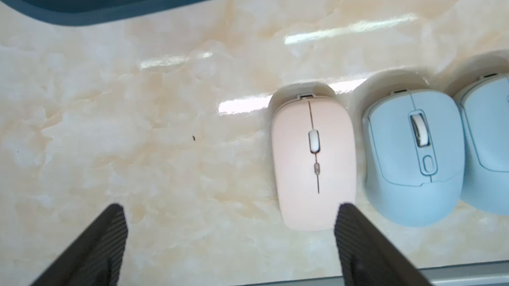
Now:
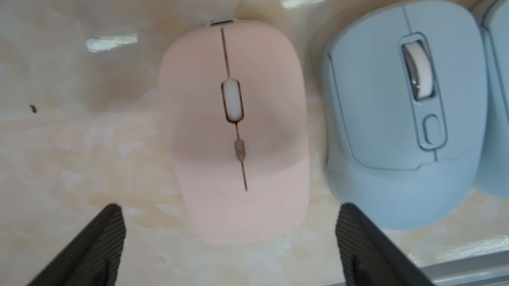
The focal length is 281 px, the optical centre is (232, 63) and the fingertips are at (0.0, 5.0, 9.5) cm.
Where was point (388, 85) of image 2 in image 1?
[402, 137]
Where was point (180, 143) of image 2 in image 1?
[282, 163]
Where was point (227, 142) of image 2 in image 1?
[309, 164]
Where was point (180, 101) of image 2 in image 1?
[283, 141]
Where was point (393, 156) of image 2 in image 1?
[406, 177]
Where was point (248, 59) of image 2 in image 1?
[323, 119]
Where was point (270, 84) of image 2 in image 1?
[335, 133]
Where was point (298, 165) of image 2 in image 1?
[350, 180]
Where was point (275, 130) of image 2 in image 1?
[337, 160]
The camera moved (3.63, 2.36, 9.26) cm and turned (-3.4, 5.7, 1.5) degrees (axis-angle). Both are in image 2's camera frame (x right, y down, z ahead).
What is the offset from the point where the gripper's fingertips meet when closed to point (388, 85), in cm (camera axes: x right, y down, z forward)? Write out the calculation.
Match in image 1: (402, 137)
Lens distortion: small, but non-square pixels can throw off triangulation
Estimated depth ~ 10.1 cm
Right of the camera = (x - centre x) * depth / focal length = (388 - 232) * 10.1 / 281 = 5.6 cm
Down from the camera = (y - centre y) * depth / focal length = (85 - 63) * 10.1 / 281 = 0.8 cm
Offset = (right, down, depth) - fingertips = (5.6, 0.8, 10.1) - (0.0, 5.0, 9.5) = (5.6, -4.2, 0.6) cm
Between the fingers? no
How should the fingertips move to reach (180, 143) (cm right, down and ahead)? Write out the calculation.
Match in image 1: (282, 163)
Lens distortion: small
Corrected for the turn = (282, 163) rotated by (3.4, -5.7, -1.5) degrees = (255, 142)
Shift in x = 255 - 180 = 75 px
Pixels from centre = 255 - 232 = 23 px
Depth = (focal length * move right - pixels from centre * move ahead) / shift = (281 * 3.63 - 23 * 9.26) / 75 = (1020.03 - 212.98) / 75 = 807.05 / 75 = 10.8 cm
Right of the camera ~ -2.0 cm
Down from the camera ~ 2.9 cm
Offset = (right, down, depth) - fingertips = (-2.0, 2.9, 10.8) - (0.0, 5.0, 9.5) = (-2.0, -2.1, 1.3) cm
Between the fingers? no
